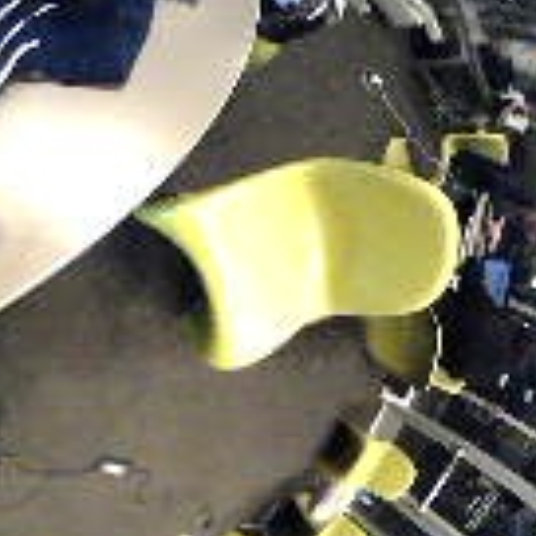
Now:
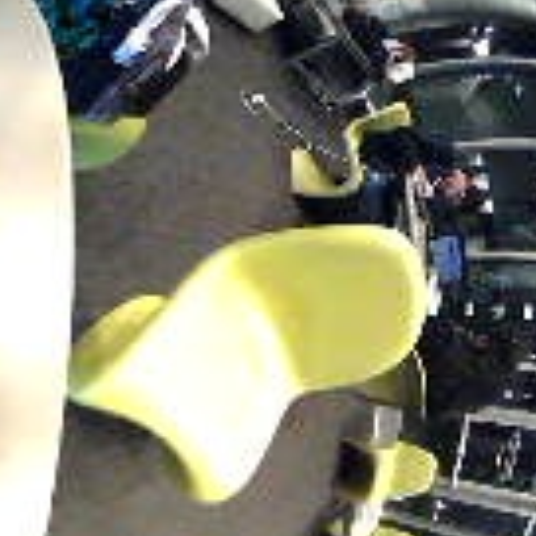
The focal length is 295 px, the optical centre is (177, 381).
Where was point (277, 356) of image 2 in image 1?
[320, 266]
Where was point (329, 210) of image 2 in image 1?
hidden
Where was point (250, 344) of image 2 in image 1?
[301, 245]
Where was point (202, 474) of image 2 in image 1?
[225, 333]
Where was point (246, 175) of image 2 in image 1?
[342, 136]
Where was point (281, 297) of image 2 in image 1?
[340, 217]
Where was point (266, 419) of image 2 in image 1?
[292, 316]
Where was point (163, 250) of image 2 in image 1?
[250, 162]
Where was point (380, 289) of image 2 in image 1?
[420, 233]
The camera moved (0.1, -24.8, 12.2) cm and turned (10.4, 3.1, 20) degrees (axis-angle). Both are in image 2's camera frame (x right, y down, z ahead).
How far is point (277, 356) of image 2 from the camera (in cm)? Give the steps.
Same point in image 1: (320, 266)
Lens distortion: too large to triangulate
Estimated depth ≈ 80.8 cm
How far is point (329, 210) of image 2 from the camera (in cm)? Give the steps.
Same point in image 1: hidden, so can't triangulate
Estimated depth ≈ 159.4 cm
